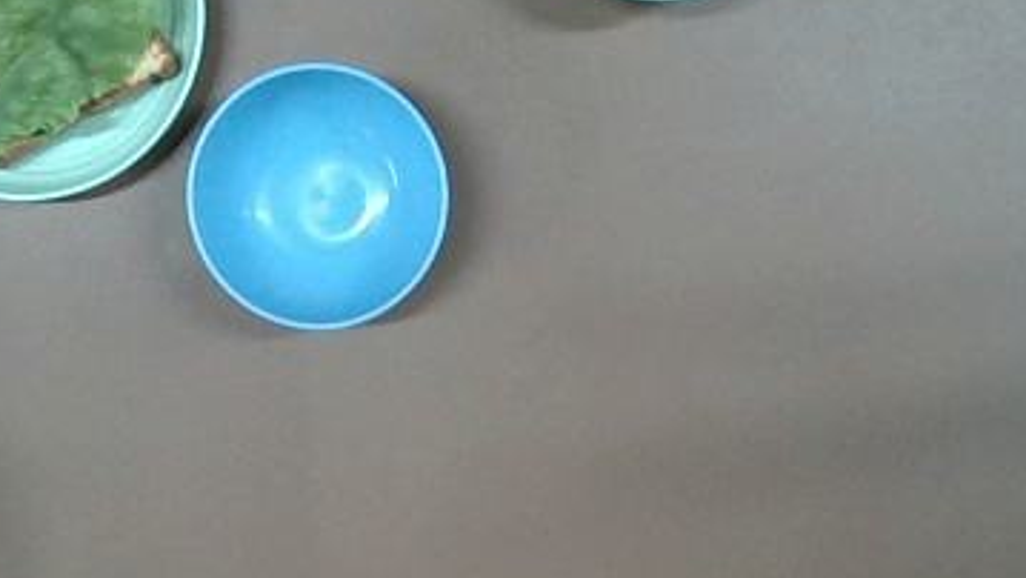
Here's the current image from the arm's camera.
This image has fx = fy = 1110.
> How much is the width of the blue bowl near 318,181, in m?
Around 0.135 m across.
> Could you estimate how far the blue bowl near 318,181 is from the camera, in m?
0.609 m from the camera.
